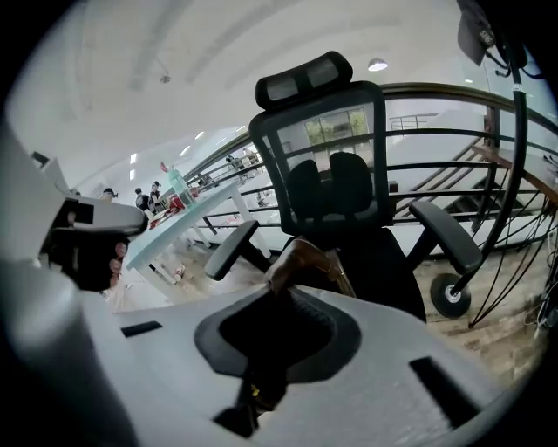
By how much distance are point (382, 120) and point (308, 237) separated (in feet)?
1.77

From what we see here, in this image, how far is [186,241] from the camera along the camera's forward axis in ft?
7.00

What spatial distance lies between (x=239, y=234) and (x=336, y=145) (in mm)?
446

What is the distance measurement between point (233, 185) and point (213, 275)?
2.277 feet

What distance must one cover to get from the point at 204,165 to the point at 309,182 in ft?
3.44

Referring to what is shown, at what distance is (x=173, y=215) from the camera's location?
0.71 metres

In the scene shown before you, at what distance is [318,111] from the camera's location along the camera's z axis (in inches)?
14.57

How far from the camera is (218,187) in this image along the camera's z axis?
0.88 metres

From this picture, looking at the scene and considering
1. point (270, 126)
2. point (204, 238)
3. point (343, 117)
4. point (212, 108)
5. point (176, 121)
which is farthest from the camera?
point (212, 108)

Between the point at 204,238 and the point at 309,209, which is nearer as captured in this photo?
the point at 309,209

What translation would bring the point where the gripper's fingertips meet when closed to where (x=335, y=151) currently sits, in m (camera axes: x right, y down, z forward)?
(0.203, -0.295, 0.302)

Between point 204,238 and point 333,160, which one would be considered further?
point 204,238

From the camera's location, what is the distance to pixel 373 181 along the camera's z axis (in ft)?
1.28

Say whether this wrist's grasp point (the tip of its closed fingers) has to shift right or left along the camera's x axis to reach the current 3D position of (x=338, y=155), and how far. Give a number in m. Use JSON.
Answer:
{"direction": "right", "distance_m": 0.215}

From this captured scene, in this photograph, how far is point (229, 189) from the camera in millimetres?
818

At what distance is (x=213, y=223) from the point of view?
1842mm

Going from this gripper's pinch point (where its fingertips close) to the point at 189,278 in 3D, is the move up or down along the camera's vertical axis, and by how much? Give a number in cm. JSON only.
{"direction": "down", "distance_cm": 67.4}

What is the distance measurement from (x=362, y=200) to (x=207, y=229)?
2268mm

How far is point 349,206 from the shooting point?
46.5cm

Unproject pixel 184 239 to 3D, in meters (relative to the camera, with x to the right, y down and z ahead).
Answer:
(-1.774, 0.358, 2.137)

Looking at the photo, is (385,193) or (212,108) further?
(212,108)

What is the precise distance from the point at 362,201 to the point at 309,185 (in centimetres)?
20.9

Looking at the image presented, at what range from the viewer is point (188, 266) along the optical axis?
160.2 centimetres

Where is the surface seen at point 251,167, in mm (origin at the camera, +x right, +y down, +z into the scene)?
(-200, -386, 901)

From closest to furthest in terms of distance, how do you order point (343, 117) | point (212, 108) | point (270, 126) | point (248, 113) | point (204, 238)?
point (343, 117)
point (270, 126)
point (204, 238)
point (212, 108)
point (248, 113)

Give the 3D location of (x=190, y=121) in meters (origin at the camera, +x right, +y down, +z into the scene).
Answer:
(-2.481, -2.762, 2.743)

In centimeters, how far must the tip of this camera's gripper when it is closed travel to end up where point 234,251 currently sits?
25.8
